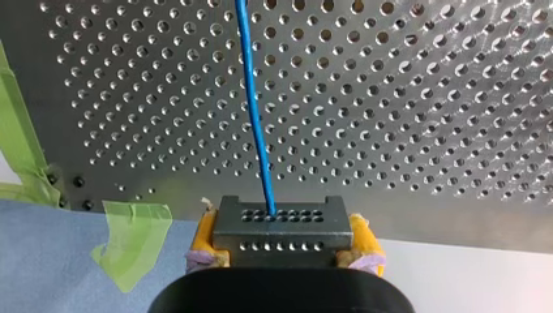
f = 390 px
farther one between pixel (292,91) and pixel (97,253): pixel (97,253)
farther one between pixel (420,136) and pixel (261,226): pixel (420,136)
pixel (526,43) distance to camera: 26.8 cm
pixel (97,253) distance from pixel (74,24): 22.2 cm
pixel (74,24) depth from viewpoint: 29.7 cm
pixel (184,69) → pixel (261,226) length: 22.0 cm
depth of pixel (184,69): 30.9 cm
